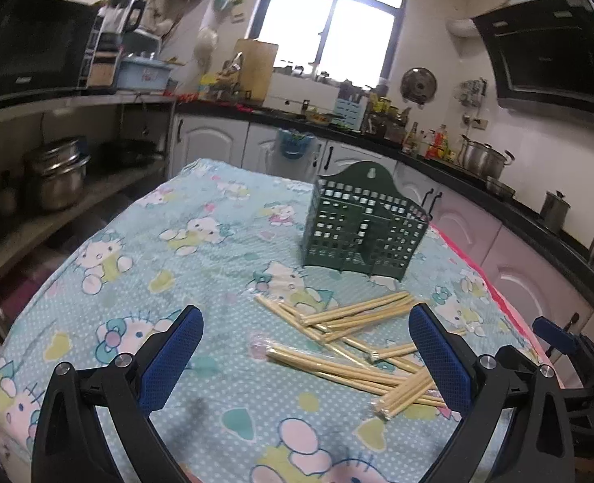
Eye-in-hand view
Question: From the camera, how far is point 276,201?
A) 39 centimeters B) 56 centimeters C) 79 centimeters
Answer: B) 56 centimeters

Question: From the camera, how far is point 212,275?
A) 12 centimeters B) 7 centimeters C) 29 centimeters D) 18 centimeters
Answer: C) 29 centimeters

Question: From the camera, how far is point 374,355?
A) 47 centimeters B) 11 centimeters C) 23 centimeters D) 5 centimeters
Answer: C) 23 centimeters

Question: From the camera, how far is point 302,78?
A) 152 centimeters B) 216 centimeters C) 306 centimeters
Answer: A) 152 centimeters

